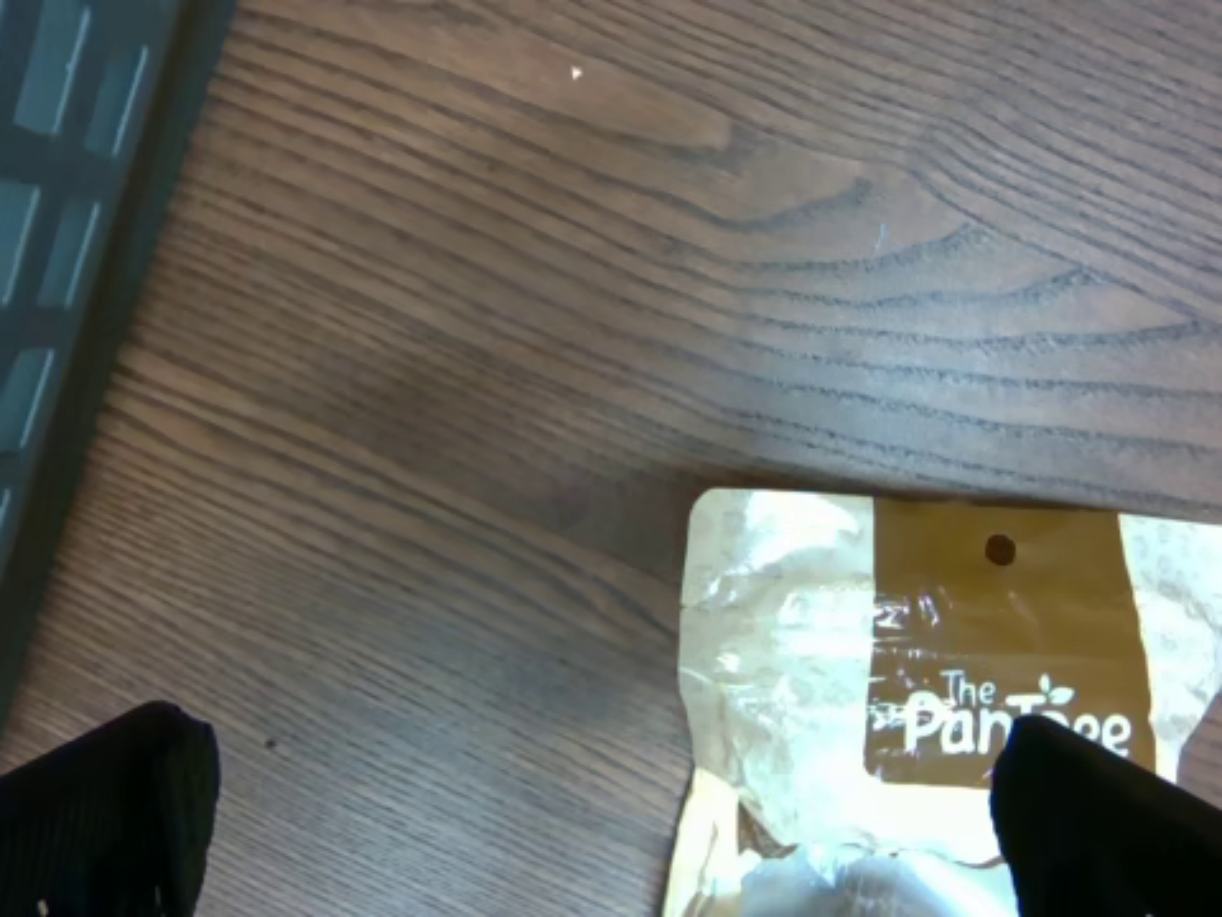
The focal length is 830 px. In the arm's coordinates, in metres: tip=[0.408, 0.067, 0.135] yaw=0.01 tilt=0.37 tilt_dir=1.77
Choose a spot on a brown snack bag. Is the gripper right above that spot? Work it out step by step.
Brown snack bag: pixel (899, 622)
Spot straight below the gripper: (626, 532)
Error right in the image ≈ 0.064 m
Error up in the image ≈ -0.012 m
Image right, in the arm's axes = (cos(yaw), sin(yaw)) = (cos(0.01), sin(0.01)) = (1.000, 0.010)
Image up, in the arm's axes = (-sin(yaw), cos(yaw)) = (-0.010, 1.000)
Move = error right × image right + error up × image up = 0.064 × (1.000, 0.010) + (-0.012) × (-0.010, 1.000) = (0.064, -0.011) m
New position = tip + move = (0.408, 0.067) + (0.064, -0.011) = (0.472, 0.056) m
Length of the move = √(0.064² + (-0.011)²) = 0.065 m
Lined up (within 0.02 m)? 0.065 ≥ 0.02, so no
